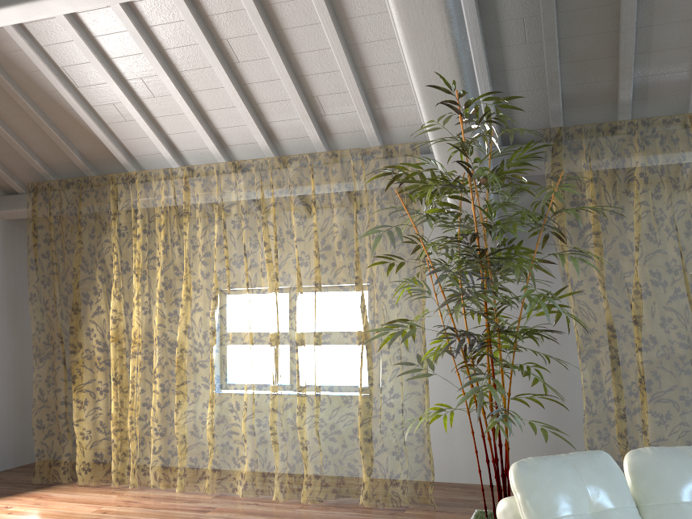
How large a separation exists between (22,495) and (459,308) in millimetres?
3973

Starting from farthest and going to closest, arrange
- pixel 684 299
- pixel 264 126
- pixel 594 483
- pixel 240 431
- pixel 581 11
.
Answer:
pixel 240 431, pixel 684 299, pixel 264 126, pixel 581 11, pixel 594 483

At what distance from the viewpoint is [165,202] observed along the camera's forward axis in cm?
1483

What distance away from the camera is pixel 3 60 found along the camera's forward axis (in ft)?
16.7

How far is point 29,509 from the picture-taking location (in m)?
5.03

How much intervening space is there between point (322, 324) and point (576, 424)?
817cm

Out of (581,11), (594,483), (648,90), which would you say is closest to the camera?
(594,483)

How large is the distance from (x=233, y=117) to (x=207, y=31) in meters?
0.84

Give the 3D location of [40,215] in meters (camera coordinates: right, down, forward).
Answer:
(-6.89, -1.00, 15.92)

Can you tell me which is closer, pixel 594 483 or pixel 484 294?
pixel 594 483

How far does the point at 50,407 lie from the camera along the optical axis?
15735mm

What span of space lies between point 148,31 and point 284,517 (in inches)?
132

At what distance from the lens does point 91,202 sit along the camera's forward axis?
51.1 feet

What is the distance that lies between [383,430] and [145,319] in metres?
5.87

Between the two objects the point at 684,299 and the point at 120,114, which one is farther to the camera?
the point at 684,299

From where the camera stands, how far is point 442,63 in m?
3.89

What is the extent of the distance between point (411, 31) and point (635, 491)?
2.40 metres

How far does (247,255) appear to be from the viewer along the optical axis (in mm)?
14209

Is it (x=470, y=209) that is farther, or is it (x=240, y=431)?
(x=240, y=431)

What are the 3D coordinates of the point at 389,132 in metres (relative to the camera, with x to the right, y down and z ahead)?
(0.32, -0.94, 5.31)

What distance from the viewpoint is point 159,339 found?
14.8 m

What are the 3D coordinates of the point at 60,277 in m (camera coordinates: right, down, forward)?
(-6.48, 0.40, 16.06)

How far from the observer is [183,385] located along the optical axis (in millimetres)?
21734
